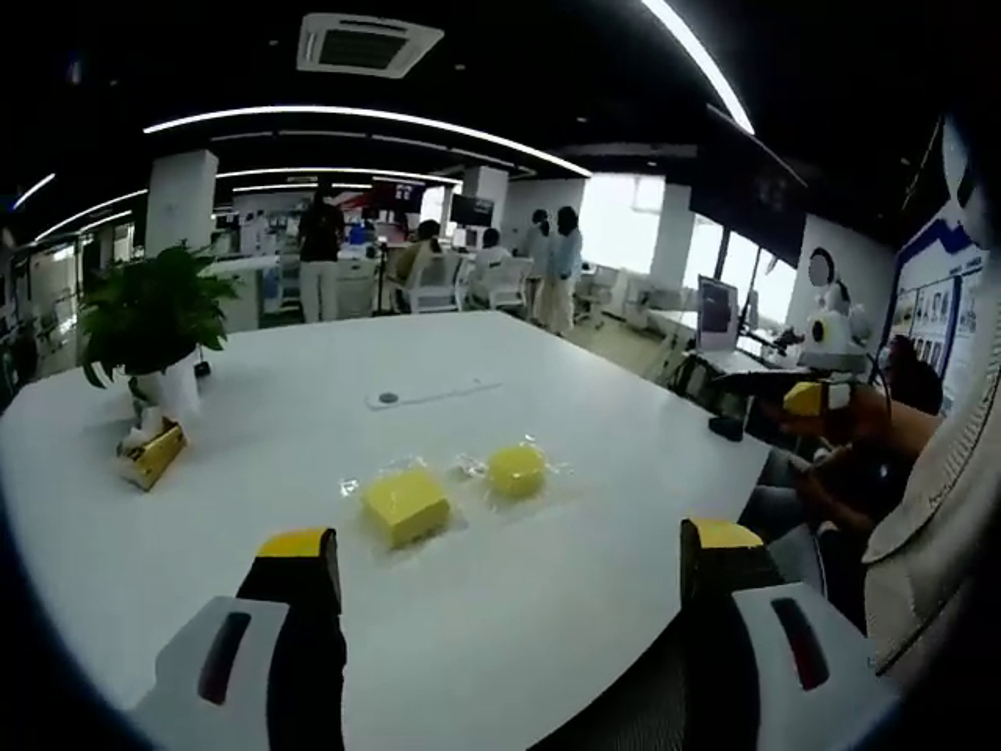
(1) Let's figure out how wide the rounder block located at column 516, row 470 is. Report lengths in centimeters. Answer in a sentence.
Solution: From the image, the width of the rounder block located at column 516, row 470 is estimated at 8.1 centimeters.
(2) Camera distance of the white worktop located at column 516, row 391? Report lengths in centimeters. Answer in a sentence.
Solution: The camera is separated from the white worktop located at column 516, row 391 by 74.4 centimeters.
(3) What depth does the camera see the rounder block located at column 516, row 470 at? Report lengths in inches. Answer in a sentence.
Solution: The rounder block located at column 516, row 470 has a depth from the camera of 17.4 inches.
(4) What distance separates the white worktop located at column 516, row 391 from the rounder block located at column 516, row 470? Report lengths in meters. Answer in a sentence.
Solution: The real-world distance between the white worktop located at column 516, row 391 and the rounder block located at column 516, row 470 is approximately 0.316 meters.
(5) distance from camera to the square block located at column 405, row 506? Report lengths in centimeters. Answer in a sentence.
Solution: The distance between the lens and the square block located at column 405, row 506 is 34.6 centimeters.
